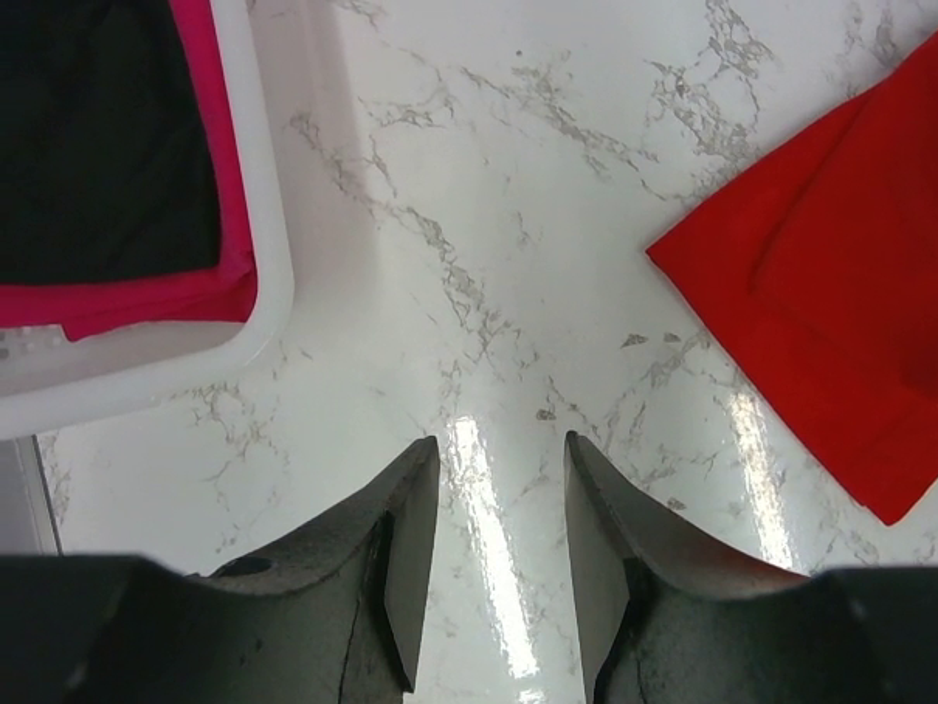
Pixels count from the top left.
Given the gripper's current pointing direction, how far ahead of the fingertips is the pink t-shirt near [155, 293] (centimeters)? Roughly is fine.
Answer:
15 cm or so.
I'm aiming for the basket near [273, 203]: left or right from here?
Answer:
Left.
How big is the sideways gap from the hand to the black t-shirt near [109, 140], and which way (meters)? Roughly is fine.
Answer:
Looks like 0.19 m left.
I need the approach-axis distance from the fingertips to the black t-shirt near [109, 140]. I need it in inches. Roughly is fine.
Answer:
Roughly 8 in ahead of the tips.
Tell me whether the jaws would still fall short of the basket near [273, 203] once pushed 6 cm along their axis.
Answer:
yep
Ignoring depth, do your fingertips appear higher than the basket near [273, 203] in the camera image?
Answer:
Nope.
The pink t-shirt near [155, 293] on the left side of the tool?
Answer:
yep
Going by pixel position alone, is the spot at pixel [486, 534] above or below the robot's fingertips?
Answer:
The spot at pixel [486, 534] appears below the robot's fingertips in the frame.
